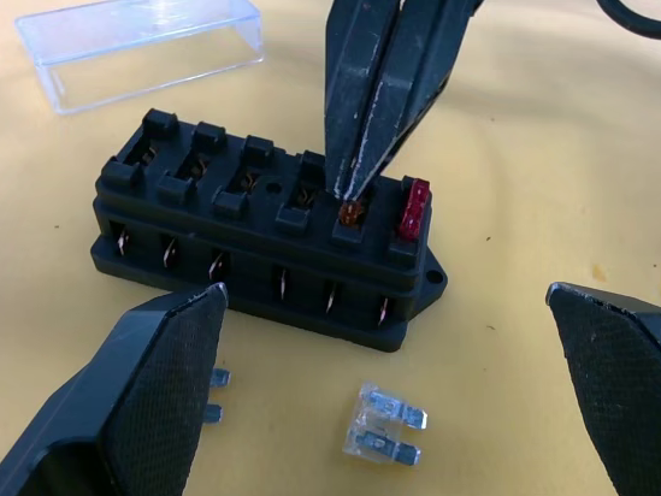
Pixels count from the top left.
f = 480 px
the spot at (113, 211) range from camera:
141mm
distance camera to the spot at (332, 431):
127mm
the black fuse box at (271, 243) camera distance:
133mm
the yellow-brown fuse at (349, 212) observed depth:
132mm
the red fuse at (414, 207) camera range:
133mm
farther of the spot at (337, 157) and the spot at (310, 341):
the spot at (310, 341)
